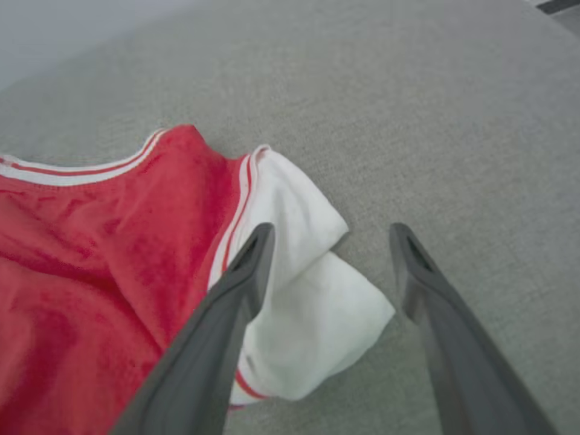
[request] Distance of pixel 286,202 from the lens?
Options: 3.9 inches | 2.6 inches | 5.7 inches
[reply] 5.7 inches
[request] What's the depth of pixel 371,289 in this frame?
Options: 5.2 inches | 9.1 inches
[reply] 5.2 inches
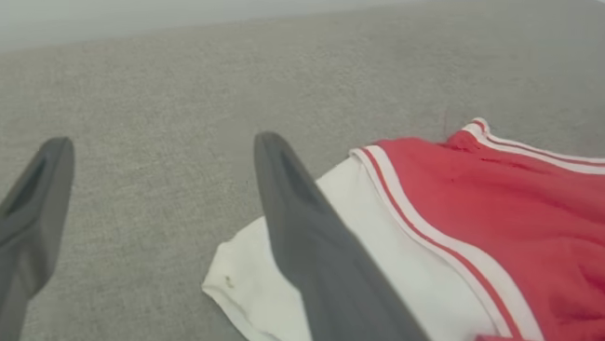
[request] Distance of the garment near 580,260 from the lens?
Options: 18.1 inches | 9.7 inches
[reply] 9.7 inches
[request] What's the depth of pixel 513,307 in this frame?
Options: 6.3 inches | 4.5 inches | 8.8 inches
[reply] 8.8 inches
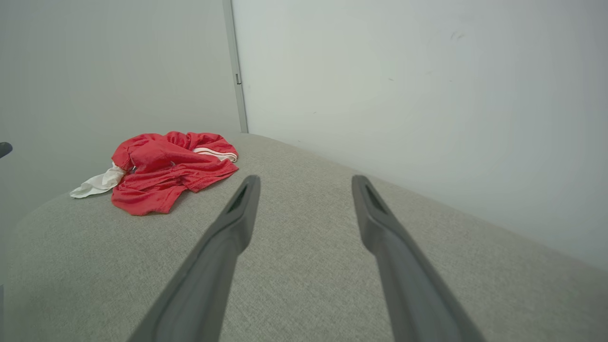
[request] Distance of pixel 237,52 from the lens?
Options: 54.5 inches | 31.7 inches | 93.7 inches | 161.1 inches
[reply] 31.7 inches
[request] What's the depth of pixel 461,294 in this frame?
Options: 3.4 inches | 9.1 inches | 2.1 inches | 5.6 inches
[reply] 9.1 inches
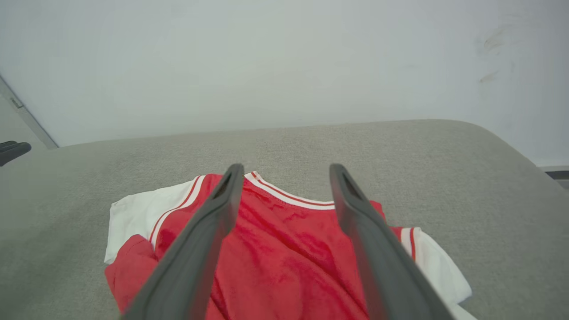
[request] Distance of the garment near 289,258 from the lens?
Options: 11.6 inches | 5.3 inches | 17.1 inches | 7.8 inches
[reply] 7.8 inches
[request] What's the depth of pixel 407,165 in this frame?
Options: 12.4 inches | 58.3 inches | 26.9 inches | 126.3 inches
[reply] 12.4 inches
